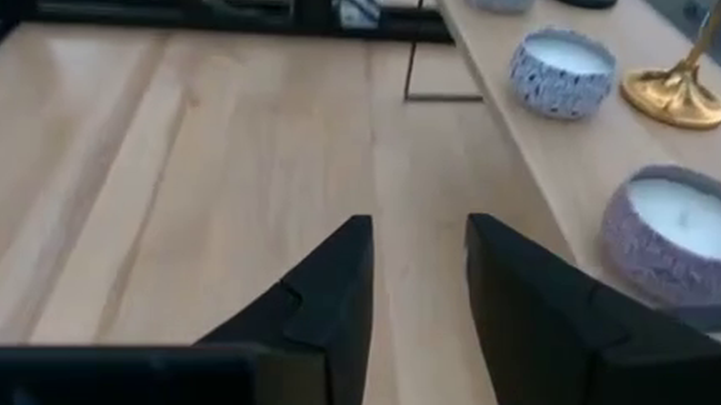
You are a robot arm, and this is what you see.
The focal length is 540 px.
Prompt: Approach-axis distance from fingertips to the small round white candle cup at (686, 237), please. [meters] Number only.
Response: 0.091

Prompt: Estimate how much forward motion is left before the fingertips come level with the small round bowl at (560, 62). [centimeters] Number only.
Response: 22.3

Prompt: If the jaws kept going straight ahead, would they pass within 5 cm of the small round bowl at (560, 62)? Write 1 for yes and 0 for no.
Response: 0

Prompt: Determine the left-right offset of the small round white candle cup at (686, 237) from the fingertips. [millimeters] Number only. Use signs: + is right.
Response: +117

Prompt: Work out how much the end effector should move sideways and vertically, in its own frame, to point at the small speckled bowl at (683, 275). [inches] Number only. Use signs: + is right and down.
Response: [+4.5, +2.6]

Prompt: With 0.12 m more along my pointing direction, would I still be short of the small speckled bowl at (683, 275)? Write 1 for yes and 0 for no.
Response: 0

